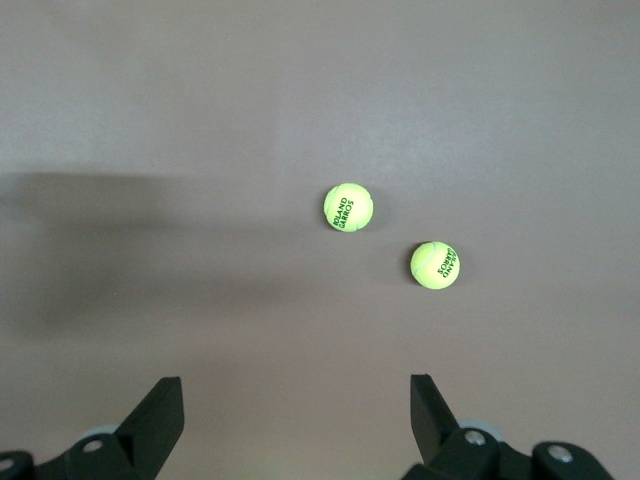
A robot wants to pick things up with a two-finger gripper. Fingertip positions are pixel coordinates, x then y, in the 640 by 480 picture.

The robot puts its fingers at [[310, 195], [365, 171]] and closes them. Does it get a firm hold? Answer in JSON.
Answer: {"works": false, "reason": "slips"}

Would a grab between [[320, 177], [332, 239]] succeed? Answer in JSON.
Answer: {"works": false, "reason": "slips"}

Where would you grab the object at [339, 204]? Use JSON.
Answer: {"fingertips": [[320, 220], [376, 193]]}

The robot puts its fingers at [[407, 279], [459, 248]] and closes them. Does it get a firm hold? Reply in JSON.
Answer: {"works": true}

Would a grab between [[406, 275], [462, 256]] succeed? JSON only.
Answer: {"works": true}

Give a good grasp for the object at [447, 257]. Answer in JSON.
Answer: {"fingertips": [[412, 286], [454, 241]]}

